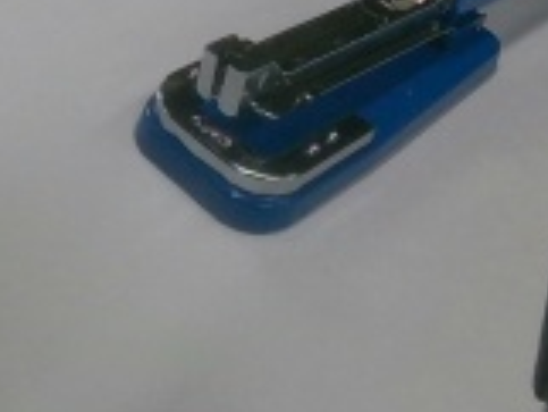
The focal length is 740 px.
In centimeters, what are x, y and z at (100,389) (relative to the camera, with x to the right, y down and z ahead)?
(-4.0, 4.2, 16.5)

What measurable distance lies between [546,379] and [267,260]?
0.368ft

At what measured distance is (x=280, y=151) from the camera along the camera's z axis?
21.0cm

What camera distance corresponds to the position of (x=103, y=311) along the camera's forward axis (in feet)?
0.59

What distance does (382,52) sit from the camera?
0.782ft

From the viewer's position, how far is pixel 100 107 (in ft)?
0.76

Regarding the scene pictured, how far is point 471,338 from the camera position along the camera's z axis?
0.20 metres

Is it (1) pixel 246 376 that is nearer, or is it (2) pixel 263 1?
(1) pixel 246 376

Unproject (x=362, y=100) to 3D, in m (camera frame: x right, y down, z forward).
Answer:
(0.026, -0.032, 0.235)

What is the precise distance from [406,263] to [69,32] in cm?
13.8

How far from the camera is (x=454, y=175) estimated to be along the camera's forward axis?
9.52 inches

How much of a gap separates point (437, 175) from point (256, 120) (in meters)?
0.07

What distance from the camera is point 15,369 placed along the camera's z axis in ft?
0.54

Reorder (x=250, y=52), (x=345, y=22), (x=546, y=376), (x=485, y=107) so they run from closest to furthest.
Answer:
1. (x=546, y=376)
2. (x=250, y=52)
3. (x=345, y=22)
4. (x=485, y=107)

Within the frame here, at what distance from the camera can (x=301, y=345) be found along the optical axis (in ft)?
0.61

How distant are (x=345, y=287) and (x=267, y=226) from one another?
0.03 meters

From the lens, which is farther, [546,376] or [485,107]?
[485,107]

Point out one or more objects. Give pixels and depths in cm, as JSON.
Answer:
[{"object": "stapler", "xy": [342, 107], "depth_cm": 22.7}]
